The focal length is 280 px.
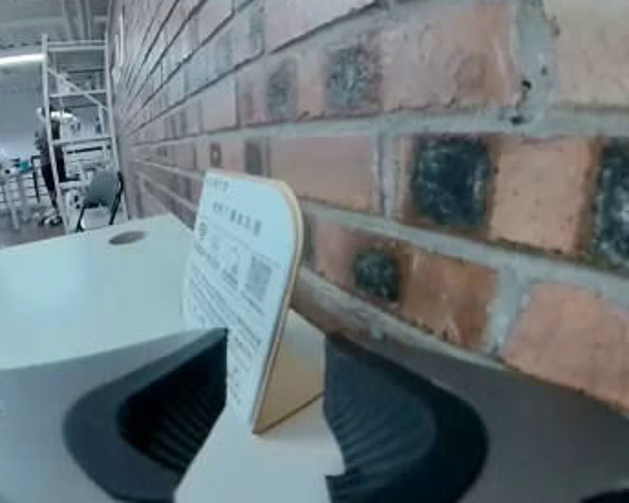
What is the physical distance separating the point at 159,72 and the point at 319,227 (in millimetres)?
560

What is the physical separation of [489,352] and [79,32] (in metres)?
4.510

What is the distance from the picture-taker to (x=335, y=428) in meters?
0.110

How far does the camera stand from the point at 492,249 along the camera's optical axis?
123 mm

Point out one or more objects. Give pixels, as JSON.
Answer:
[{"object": "card stand", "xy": [242, 256]}]

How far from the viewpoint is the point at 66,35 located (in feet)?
6.603

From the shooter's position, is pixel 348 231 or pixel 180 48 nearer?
pixel 348 231

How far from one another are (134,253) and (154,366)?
0.326 metres

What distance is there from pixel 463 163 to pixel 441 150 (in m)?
0.013

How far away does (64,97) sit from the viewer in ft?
5.498

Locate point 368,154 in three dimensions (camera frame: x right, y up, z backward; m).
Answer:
(0.034, 0.058, -0.161)

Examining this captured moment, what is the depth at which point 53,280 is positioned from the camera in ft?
0.830

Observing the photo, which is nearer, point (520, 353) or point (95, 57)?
point (520, 353)

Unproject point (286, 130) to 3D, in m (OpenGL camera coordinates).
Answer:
(-0.023, 0.100, -0.212)

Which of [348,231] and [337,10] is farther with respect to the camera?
[348,231]

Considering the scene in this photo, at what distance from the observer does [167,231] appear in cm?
40.1

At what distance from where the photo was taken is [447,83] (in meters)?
0.107

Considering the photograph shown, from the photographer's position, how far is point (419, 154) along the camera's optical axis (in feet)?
0.444
